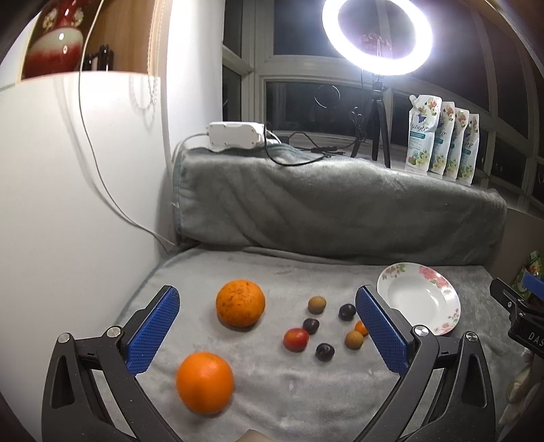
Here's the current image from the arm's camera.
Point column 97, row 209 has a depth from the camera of 240 mm.
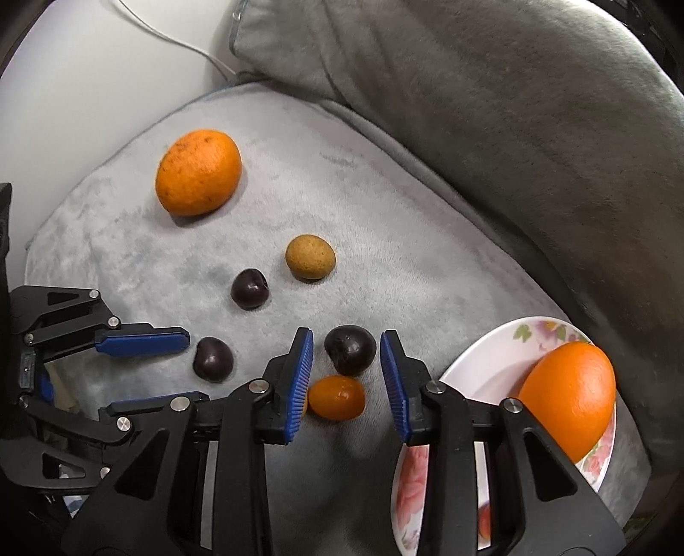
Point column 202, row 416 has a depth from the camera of 65 mm.
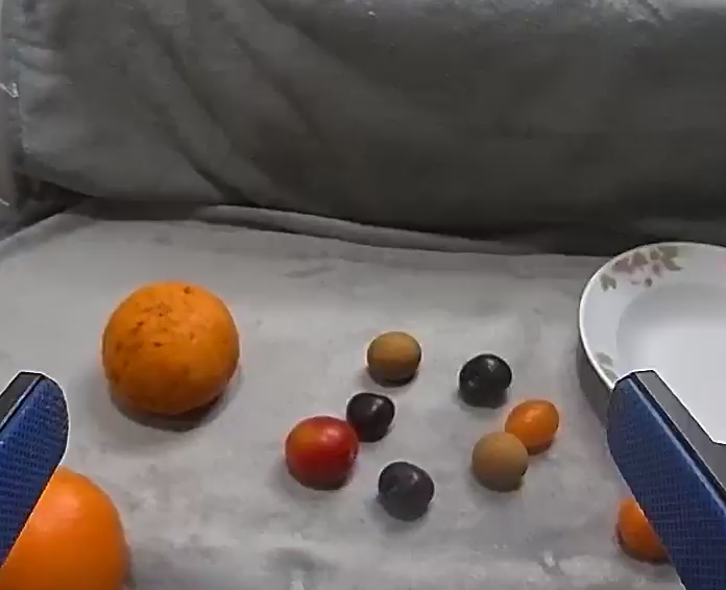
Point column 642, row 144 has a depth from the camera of 383 mm.
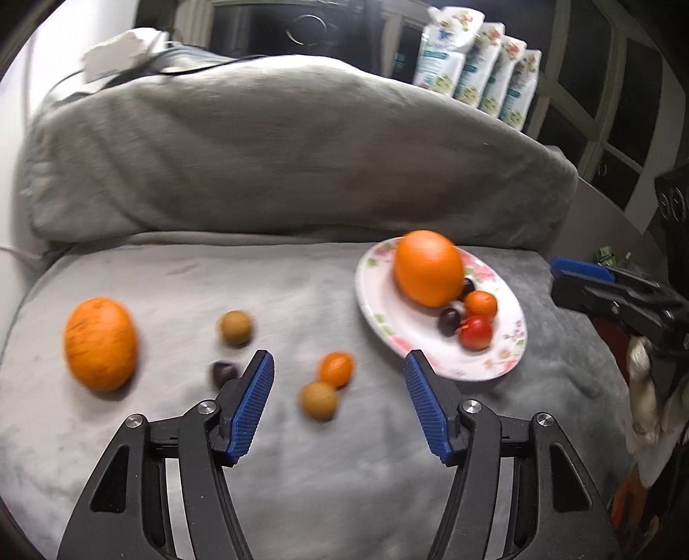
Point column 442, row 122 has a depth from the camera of 230 mm.
